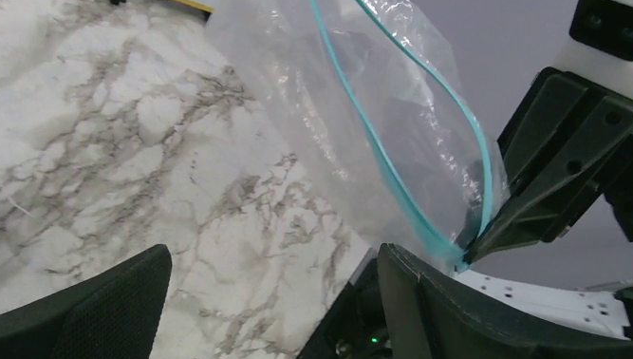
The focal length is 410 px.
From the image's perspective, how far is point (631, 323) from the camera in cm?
48.3

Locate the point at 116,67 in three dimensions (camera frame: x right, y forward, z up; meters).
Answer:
(-0.219, 0.442, 0.122)

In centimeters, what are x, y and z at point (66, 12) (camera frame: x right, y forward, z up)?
(-26.0, 42.0, 17.4)

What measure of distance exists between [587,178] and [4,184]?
1.394 ft

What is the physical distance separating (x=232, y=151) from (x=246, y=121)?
2.43 inches

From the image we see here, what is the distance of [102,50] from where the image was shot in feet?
1.43

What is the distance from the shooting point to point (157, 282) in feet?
0.42

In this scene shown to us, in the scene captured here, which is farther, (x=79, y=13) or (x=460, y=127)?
(x=79, y=13)

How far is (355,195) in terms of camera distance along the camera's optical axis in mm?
226

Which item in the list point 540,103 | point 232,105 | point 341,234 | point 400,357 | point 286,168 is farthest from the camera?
point 341,234

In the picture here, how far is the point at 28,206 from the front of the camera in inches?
12.92

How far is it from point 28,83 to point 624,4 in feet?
1.46

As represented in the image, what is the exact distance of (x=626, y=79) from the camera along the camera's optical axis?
249mm

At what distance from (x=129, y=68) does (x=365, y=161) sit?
0.35 m

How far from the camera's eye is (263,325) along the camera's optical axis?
0.47 meters

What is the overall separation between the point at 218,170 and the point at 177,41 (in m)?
0.18

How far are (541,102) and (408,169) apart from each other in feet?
0.36

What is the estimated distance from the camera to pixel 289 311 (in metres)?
0.51

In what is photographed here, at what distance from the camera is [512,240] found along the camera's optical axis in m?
0.27

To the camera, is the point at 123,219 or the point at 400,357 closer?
the point at 400,357

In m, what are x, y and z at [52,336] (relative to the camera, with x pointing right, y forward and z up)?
(-0.048, 0.070, -0.029)

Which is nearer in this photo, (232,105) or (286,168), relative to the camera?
(232,105)

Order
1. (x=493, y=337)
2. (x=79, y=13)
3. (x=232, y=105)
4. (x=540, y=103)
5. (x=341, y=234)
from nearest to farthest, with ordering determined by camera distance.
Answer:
(x=493, y=337) → (x=540, y=103) → (x=79, y=13) → (x=232, y=105) → (x=341, y=234)
